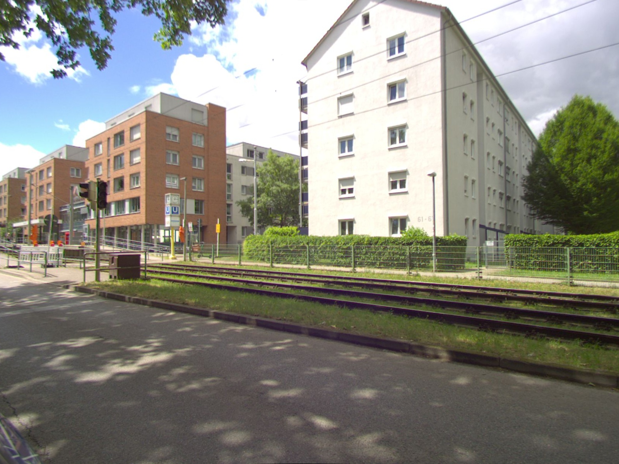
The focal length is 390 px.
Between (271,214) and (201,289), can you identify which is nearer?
(201,289)

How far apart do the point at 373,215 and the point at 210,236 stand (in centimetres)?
2983

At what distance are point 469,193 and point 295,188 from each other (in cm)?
2416

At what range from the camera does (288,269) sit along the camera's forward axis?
1761cm

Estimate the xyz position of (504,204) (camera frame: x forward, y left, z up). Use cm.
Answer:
(3541, -1774, 245)

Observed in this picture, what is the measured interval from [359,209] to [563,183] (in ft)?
60.2

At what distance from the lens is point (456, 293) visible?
10.1m

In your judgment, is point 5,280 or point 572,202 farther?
point 572,202

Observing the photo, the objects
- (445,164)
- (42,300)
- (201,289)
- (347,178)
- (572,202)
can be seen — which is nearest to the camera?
(42,300)

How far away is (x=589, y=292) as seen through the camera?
10.2 metres

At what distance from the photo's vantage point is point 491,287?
11.0m

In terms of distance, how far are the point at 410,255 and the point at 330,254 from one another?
11.1 ft

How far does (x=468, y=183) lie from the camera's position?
2641 centimetres

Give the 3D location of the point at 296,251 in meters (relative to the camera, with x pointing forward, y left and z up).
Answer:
(20.66, 0.68, -1.00)

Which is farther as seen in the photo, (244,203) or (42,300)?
(244,203)

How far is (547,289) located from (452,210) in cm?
1300

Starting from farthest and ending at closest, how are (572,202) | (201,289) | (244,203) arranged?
1. (244,203)
2. (572,202)
3. (201,289)

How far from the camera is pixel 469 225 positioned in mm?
26166

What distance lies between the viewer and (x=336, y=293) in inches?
416

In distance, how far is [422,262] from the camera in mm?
13984

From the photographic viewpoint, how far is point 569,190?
33508 millimetres

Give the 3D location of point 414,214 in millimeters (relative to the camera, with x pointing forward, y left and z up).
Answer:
(23126, -6275, 997)

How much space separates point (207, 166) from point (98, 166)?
16.5m
